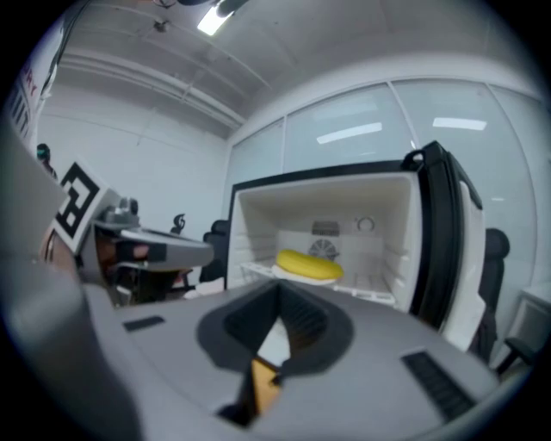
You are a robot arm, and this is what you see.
Please verify whether the lens is less than 8 centimetres from point (376, 170).
A: Yes B: No
B

Give me the range from the camera to point (209, 235).
A: 127 centimetres B: 259 centimetres
A

Depth estimate for point (382, 183), please.
A: 33 centimetres B: 23 centimetres C: 46 centimetres D: 17 centimetres
D

